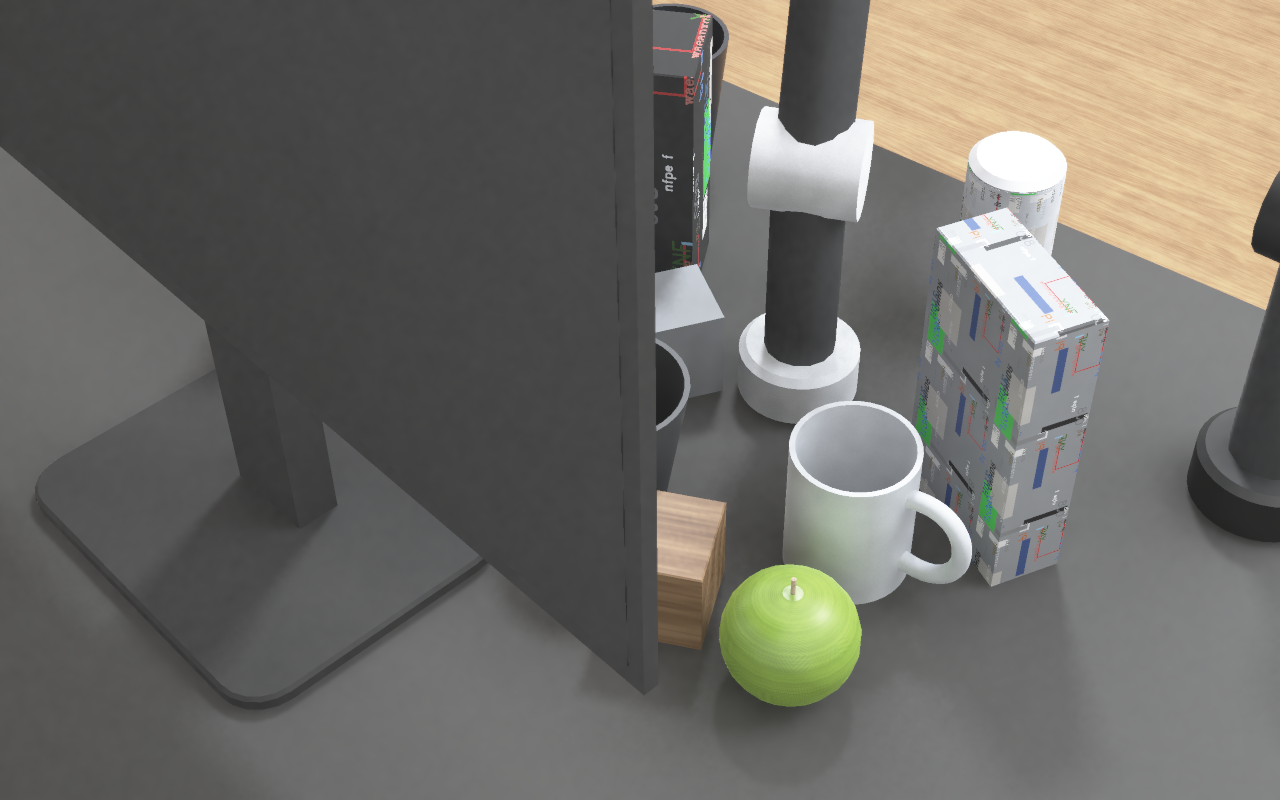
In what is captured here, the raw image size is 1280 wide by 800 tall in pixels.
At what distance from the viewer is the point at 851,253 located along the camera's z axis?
118.3cm

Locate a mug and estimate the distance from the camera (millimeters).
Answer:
(866, 522), 938 millimeters

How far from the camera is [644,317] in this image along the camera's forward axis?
627 millimetres

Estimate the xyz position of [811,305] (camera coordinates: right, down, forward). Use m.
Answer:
(0.093, -0.051, 1.028)

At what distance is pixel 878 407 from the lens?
969 mm

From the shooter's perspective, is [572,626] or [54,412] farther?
[54,412]

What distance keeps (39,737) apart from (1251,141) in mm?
1968

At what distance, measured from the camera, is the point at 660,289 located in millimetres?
1075

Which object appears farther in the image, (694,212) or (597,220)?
(694,212)

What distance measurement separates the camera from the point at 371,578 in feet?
3.234

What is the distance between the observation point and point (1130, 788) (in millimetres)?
901

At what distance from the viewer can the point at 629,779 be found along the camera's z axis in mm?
907

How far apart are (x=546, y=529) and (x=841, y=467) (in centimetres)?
28.6

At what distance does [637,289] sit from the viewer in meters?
0.615

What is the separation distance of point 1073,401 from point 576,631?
0.281 metres

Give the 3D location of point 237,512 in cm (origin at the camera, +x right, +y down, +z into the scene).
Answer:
(-21.6, 6.0, 102.0)

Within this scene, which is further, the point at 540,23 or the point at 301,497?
the point at 301,497

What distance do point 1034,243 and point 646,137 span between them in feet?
1.281
